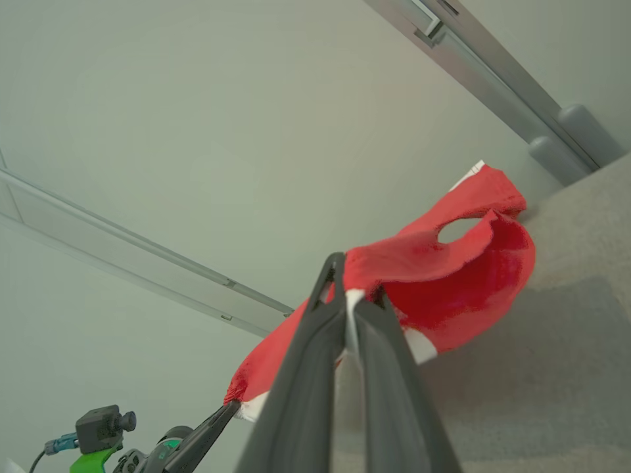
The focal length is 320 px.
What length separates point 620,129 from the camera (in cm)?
40.6

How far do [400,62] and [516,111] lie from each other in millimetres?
180

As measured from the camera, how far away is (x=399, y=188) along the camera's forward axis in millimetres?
601

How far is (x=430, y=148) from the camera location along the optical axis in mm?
526

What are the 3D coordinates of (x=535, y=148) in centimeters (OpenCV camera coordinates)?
(33.1, -13.4, 46.2)

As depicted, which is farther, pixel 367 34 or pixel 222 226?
pixel 222 226

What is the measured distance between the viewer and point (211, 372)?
97.8 centimetres

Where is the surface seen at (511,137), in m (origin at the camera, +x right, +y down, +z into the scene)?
(0.296, -0.150, 0.466)

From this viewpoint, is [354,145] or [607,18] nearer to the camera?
[607,18]

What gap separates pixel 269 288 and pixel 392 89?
26.13 inches

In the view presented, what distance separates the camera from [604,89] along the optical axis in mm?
384

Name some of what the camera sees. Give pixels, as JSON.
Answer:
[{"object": "cloth", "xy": [468, 276]}]

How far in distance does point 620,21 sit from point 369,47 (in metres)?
0.302

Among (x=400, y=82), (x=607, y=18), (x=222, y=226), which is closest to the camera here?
(x=607, y=18)

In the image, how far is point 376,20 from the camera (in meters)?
0.428

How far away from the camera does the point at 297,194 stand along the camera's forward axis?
2.279 ft

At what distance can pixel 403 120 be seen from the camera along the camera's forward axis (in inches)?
20.05

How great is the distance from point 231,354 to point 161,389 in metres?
0.212
